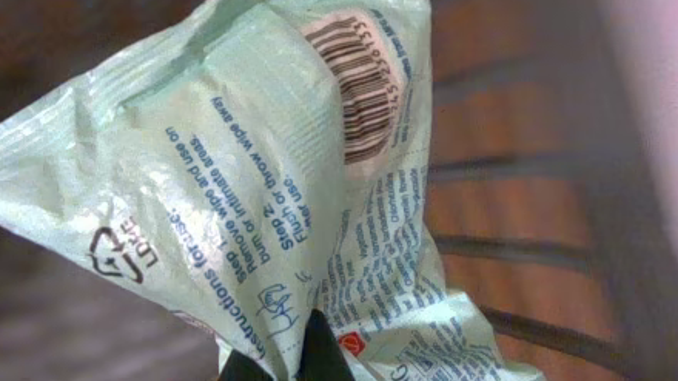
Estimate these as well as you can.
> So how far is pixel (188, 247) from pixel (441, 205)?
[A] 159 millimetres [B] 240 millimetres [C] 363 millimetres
C
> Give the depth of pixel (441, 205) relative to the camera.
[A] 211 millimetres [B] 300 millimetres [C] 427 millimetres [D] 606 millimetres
C
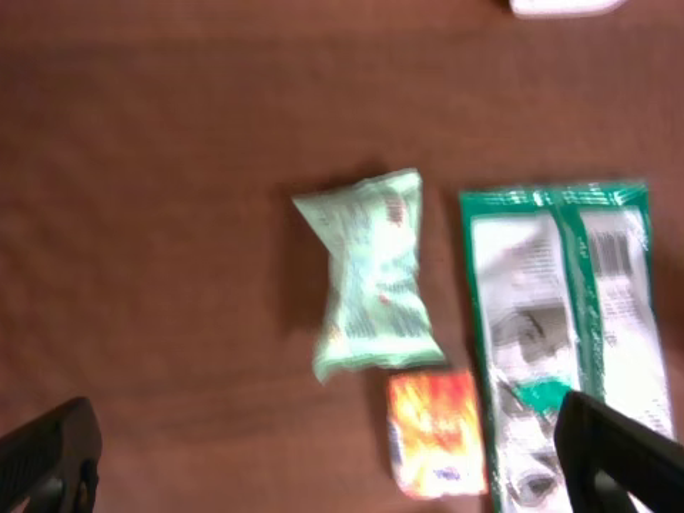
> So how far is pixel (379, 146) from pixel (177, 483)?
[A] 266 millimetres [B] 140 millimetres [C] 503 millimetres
A
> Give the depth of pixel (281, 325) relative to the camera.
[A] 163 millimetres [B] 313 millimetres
B
